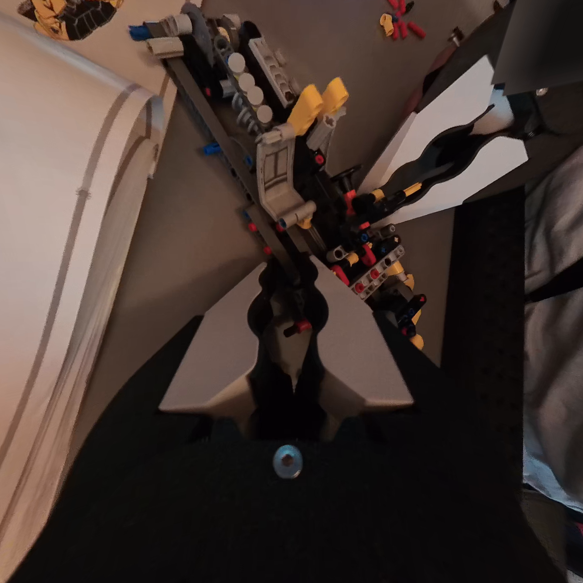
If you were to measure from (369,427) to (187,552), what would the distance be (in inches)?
1.70

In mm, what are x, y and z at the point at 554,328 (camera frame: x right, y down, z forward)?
(258, 36, 240)

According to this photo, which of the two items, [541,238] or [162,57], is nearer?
[162,57]

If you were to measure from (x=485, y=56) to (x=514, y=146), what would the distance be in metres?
0.053

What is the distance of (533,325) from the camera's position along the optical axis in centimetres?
25.6

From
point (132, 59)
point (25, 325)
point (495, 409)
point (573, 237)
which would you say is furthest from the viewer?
point (573, 237)

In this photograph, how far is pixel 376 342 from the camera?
0.274 ft

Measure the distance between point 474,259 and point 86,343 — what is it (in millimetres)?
290

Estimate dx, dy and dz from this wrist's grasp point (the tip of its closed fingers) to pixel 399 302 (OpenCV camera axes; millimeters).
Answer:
(70, 22, 6)

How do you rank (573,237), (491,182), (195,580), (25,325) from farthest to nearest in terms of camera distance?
(573,237) > (491,182) > (25,325) > (195,580)

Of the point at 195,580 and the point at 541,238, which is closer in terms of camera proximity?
the point at 195,580

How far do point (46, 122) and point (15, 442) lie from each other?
11.5 centimetres

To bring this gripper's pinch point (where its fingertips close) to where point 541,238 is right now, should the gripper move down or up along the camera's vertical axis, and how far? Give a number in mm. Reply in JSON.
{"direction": "up", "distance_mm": 44}

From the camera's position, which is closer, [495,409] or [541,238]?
[495,409]

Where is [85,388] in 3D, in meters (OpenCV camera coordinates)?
(-0.088, 0.041, 0.105)

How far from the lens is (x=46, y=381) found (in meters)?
0.096

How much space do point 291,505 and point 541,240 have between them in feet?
1.207

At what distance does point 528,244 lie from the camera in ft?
0.921

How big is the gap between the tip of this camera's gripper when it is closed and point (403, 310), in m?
0.076

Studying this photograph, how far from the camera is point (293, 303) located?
0.511 ft

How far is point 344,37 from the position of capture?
0.208 m

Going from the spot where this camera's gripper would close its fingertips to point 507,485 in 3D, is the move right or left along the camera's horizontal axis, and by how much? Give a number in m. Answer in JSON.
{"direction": "right", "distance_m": 0.044}

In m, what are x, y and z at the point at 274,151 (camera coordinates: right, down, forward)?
(-0.009, -0.070, 0.121)

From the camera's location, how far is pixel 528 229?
0.286 metres

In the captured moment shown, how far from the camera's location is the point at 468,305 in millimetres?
216

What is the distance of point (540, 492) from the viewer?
0.300 m

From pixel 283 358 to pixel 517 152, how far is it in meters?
0.195
